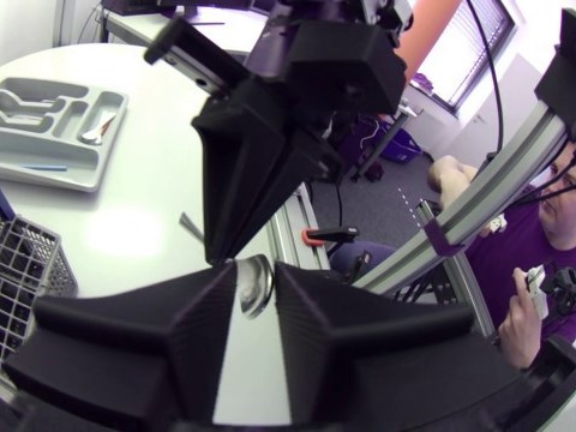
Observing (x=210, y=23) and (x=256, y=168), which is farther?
(x=210, y=23)

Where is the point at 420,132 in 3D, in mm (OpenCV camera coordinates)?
(1784, -1059, 3187)

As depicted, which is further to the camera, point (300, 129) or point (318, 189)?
point (318, 189)

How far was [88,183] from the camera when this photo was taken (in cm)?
32.1

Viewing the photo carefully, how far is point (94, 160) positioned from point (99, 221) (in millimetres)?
119

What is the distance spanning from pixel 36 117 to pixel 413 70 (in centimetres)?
247.8

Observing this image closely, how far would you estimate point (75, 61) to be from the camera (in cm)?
51.0

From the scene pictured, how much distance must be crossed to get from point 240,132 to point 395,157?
2914mm

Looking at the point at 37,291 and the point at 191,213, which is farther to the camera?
the point at 191,213

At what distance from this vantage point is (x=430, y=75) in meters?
2.738

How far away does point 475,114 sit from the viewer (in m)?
2.845

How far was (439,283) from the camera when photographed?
0.550 meters

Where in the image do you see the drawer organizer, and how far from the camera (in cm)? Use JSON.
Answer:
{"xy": [37, 126], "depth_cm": 32.8}

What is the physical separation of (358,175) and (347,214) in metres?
0.453

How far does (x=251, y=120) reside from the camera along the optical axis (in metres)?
0.119

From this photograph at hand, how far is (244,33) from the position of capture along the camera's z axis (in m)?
1.251

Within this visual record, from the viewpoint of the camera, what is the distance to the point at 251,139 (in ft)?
0.403

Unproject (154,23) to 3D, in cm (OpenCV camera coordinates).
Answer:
(-58.7, -87.1, 89.2)
